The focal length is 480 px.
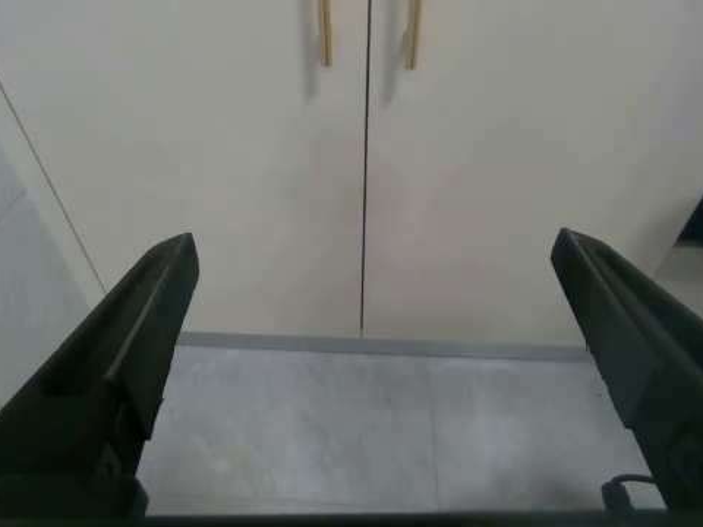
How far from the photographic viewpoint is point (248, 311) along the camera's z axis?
2.527ft

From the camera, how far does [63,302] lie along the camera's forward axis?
69.9cm

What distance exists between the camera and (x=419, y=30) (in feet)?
1.531

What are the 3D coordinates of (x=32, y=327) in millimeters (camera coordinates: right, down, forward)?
(-435, 87, 634)

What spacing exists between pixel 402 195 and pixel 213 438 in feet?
1.703

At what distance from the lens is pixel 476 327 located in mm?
780

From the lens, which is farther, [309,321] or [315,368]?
[315,368]

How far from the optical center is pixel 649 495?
0.717 m

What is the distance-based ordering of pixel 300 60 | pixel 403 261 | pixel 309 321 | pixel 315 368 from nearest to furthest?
pixel 300 60
pixel 403 261
pixel 309 321
pixel 315 368

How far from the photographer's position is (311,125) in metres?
0.544

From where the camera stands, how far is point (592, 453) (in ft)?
2.537

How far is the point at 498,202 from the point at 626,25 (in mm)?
227

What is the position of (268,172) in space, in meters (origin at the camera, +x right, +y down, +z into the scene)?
(-0.103, -0.113, 0.589)

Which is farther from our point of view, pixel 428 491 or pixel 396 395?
pixel 396 395

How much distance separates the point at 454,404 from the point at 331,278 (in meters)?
0.336

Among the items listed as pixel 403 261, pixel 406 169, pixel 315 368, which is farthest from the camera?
pixel 315 368

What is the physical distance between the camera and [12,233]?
1.937ft

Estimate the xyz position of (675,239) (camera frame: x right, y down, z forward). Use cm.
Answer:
(42.9, -3.2, 63.0)

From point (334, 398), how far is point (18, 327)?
0.500 meters

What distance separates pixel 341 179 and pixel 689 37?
0.381 metres

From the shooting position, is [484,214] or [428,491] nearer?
[484,214]

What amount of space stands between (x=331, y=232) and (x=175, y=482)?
473mm

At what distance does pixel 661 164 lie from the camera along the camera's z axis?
558 millimetres
